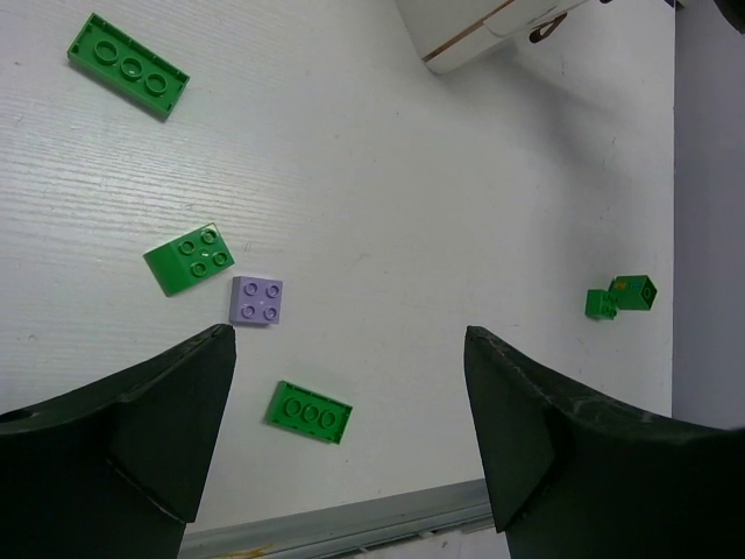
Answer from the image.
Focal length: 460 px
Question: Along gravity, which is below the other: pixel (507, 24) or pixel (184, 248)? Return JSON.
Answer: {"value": "pixel (184, 248)"}

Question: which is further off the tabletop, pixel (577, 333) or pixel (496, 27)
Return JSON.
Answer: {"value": "pixel (496, 27)"}

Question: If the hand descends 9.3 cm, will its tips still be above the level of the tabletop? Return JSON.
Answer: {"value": true}

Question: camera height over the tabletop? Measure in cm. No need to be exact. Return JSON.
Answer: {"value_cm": 33}

